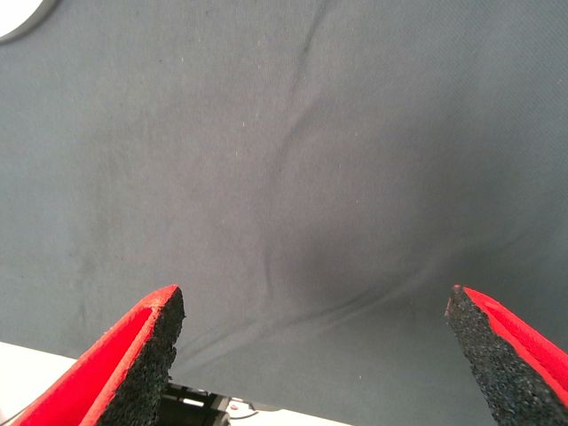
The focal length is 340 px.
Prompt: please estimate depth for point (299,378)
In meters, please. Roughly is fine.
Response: 0.21

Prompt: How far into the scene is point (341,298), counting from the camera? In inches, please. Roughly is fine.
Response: 7

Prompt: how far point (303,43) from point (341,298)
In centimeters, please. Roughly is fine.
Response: 13

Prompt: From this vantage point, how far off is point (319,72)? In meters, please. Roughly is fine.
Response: 0.15

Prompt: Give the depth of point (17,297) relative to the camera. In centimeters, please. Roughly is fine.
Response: 22

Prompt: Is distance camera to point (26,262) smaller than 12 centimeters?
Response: No.

